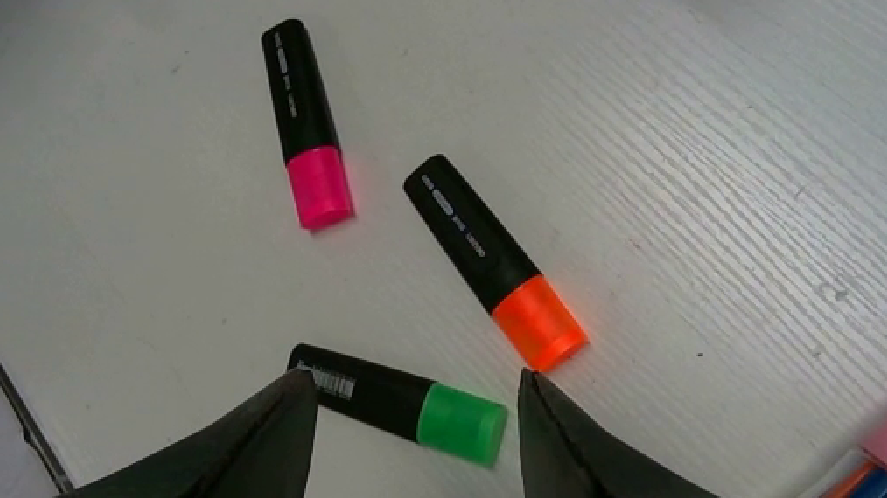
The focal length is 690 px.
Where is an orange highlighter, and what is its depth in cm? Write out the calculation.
Pixel: (501, 275)
Edges: (467, 281), (517, 245)
Span in pixels = √((517 − 467)² + (281 − 245)²) = 62 px
Real span ≈ 2.5 cm
Distance from the camera = focal length × real span / span in pixels = 690 × 2.5 / 62 = 27.8 cm
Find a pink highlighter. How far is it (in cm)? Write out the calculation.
Pixel: (307, 128)
Edges: (278, 131), (331, 117)
Span in pixels = √((331 − 278)² + (131 − 117)²) = 55 px
Real span ≈ 2.6 cm
Distance from the camera = focal length × real span / span in pixels = 690 × 2.6 / 55 = 32.6 cm
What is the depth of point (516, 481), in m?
0.284
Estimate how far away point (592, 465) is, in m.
0.093
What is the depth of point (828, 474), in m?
0.242
